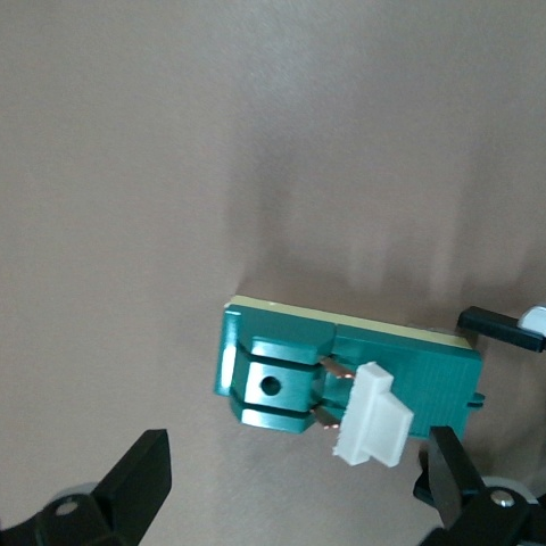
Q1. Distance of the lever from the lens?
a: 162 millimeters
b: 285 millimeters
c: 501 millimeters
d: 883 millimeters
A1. a

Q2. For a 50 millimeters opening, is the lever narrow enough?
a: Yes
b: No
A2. a

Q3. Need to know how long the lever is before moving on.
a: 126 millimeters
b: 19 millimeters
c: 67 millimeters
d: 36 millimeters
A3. d

